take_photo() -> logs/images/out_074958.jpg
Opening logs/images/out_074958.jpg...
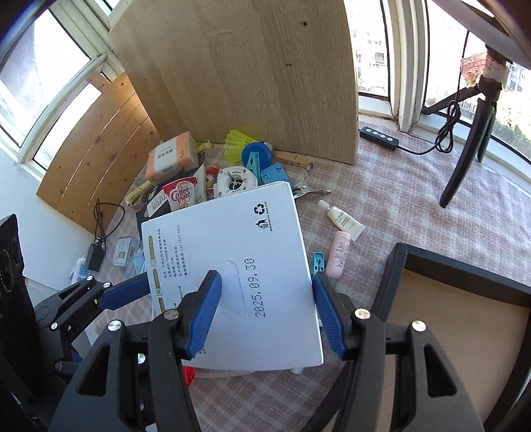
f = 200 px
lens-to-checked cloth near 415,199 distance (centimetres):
21.9
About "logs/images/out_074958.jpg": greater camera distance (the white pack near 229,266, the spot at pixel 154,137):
spot at pixel 154,137
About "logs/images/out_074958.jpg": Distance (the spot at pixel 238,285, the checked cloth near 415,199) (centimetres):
24.7
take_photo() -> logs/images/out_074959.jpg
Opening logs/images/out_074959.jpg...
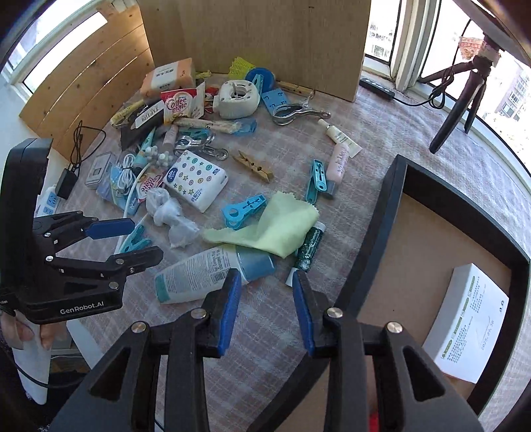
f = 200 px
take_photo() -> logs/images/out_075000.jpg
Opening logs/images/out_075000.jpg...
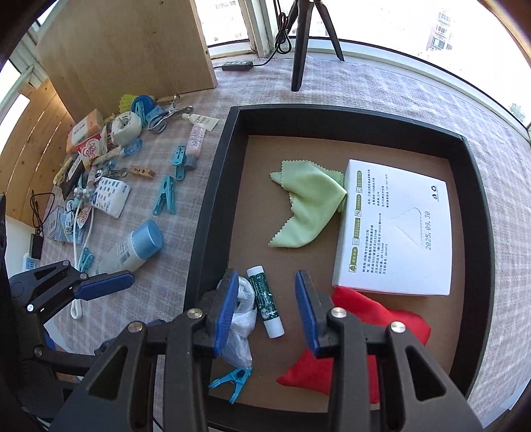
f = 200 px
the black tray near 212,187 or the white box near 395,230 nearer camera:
white box
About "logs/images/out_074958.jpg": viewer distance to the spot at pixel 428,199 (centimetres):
20.9
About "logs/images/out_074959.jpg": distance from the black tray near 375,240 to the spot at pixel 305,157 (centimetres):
13.4
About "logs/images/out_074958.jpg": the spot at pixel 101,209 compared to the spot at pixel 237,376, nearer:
spot at pixel 237,376
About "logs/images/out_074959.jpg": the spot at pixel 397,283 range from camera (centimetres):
17.4
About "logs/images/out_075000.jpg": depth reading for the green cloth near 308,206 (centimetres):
19.6
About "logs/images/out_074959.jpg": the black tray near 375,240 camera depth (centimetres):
15.3
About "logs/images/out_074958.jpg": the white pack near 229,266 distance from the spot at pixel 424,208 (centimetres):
25.1
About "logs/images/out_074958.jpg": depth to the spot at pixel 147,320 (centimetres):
28.2
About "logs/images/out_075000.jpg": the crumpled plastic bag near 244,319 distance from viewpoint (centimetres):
15.8
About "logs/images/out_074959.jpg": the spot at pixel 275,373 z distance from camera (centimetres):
16.5
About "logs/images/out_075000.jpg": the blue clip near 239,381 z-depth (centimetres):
15.2
